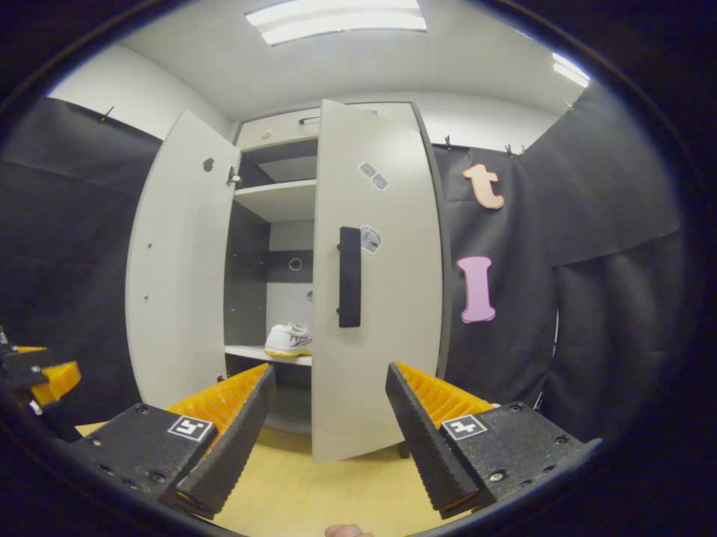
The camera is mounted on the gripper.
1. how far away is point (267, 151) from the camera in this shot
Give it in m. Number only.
0.585
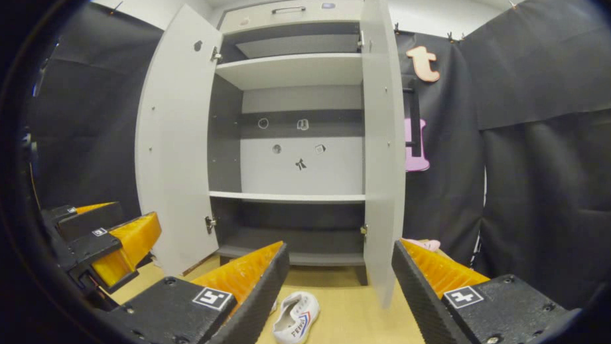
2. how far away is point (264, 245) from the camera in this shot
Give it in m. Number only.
0.642
